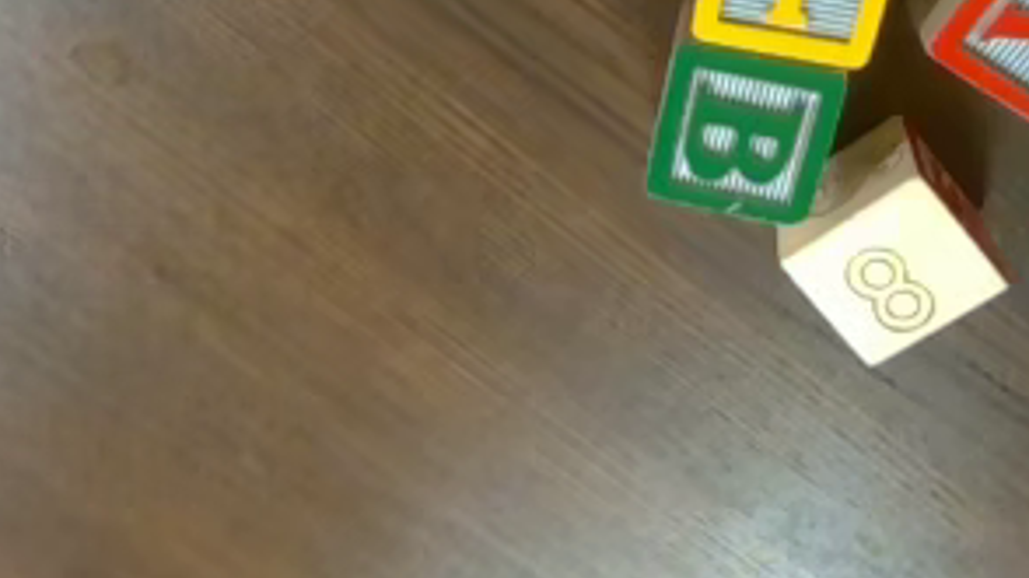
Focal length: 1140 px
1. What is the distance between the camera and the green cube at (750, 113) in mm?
197 mm, roughly.
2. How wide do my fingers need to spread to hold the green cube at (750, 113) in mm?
Around 30 mm across.
